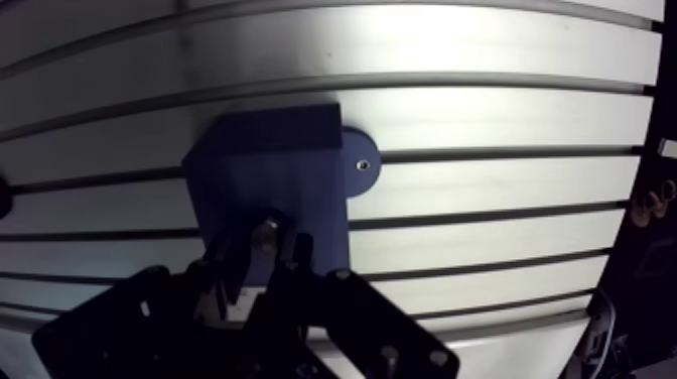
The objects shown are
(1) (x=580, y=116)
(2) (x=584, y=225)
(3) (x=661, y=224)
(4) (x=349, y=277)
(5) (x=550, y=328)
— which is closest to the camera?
(4) (x=349, y=277)

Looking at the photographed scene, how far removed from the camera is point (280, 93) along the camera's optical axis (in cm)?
22.4

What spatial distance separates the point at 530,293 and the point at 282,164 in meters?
0.262

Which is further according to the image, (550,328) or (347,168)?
(550,328)

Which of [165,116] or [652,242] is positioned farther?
[652,242]

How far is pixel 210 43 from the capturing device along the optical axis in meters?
0.203

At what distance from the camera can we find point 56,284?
307 millimetres

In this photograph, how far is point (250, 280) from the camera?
19.5cm

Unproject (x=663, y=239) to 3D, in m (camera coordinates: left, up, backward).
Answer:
(-1.773, -0.212, -1.513)

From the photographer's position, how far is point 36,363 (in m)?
0.367

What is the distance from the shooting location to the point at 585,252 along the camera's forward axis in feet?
0.958

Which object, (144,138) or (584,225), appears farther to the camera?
(584,225)

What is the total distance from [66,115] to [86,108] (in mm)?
28

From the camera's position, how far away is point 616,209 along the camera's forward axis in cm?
26.4

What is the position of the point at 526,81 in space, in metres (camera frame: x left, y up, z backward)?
(-0.124, 0.077, -0.219)

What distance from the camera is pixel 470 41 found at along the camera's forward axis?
0.202 m

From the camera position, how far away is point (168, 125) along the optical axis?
0.229 meters

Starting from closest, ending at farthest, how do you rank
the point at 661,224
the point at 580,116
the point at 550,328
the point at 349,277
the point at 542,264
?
the point at 349,277 < the point at 580,116 < the point at 542,264 < the point at 550,328 < the point at 661,224

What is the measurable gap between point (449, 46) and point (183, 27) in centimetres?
15.6

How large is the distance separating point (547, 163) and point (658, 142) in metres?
1.615

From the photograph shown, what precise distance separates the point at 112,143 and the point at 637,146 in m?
0.400

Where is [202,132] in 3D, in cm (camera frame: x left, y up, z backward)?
(8.3, 4.3, -23.2)

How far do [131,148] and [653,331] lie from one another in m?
3.046
